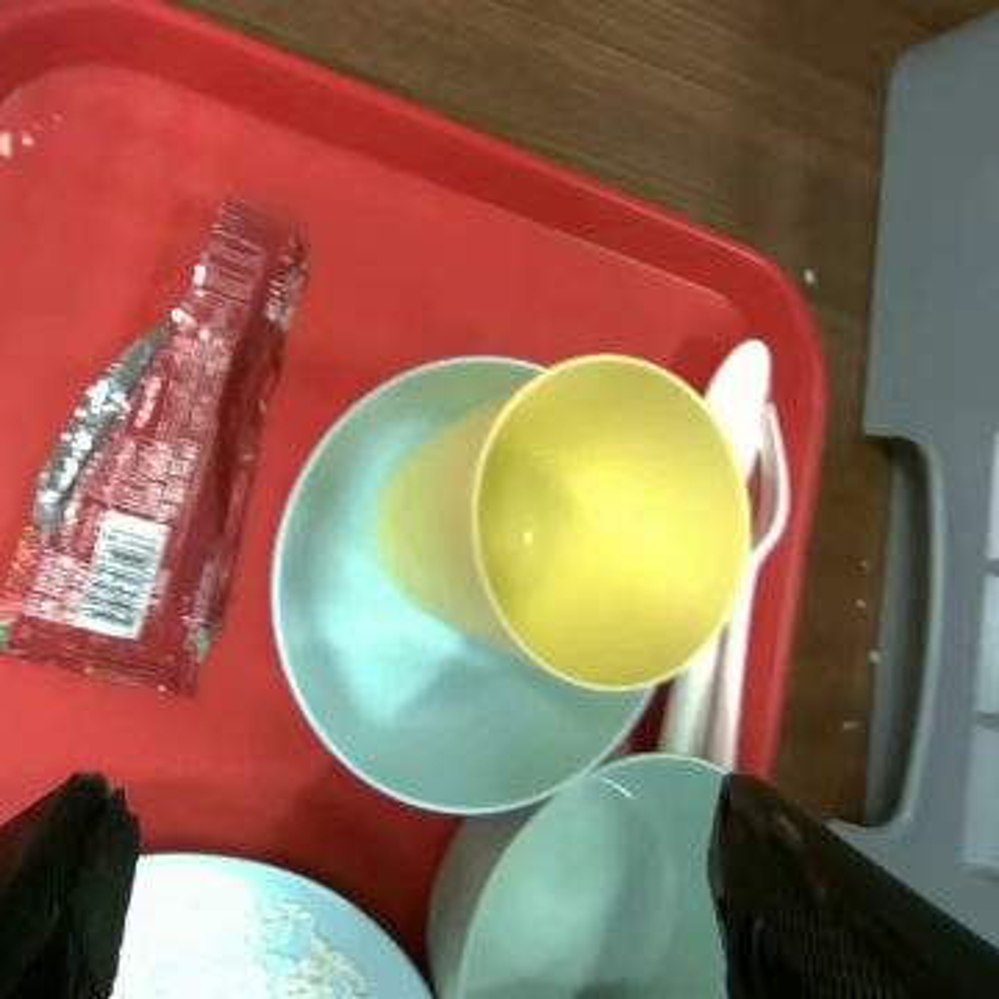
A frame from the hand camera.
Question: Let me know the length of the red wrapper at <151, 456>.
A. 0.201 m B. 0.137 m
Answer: B

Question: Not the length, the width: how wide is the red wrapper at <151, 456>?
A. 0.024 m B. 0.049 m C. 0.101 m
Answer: B

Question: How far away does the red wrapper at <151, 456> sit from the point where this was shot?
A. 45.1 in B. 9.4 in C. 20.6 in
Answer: B

